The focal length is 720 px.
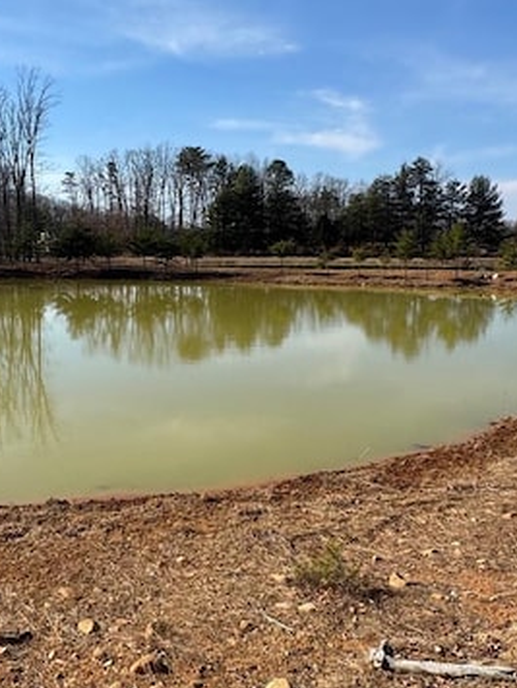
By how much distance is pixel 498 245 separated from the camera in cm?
5987

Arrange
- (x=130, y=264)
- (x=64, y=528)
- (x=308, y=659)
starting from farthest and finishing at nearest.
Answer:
(x=130, y=264), (x=64, y=528), (x=308, y=659)

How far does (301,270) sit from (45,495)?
122 ft

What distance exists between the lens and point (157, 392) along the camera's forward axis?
13092 mm

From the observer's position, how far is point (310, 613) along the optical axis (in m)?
4.50

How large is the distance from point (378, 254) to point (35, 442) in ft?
140

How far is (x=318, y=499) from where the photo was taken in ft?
24.4

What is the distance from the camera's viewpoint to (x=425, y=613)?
4.50 metres

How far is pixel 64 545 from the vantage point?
6020mm

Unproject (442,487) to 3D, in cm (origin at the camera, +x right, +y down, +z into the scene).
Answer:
(185, 149, 776)

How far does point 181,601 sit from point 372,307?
26.1 m

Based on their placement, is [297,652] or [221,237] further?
[221,237]

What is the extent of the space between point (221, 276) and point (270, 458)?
34.7m

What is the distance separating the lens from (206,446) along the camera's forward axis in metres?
9.81

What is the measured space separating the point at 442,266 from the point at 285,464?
38.5 metres

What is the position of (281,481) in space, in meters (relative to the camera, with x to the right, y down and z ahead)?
(0.22, 1.59, 8.36)

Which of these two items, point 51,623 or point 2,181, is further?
point 2,181

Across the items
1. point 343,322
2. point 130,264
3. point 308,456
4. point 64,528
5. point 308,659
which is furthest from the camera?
point 130,264

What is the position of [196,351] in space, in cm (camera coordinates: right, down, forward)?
(-168, 20, 1844)

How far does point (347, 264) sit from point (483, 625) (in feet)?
141

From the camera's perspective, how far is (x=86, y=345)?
19.3 meters

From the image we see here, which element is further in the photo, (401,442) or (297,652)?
(401,442)

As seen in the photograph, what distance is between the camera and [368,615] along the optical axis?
175 inches
